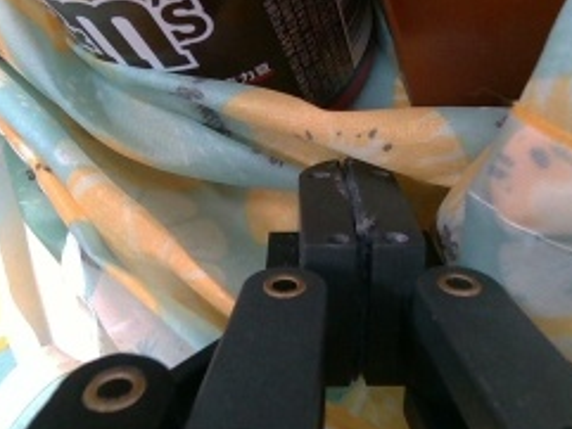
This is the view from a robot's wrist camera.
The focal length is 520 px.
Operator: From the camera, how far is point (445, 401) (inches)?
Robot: 2.6
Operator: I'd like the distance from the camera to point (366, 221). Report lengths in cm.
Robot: 7.9
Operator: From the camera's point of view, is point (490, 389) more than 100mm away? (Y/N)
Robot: N
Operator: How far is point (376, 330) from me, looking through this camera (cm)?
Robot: 7.9
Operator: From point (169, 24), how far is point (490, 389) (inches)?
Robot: 2.9
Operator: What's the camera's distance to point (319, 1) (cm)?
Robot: 9.4
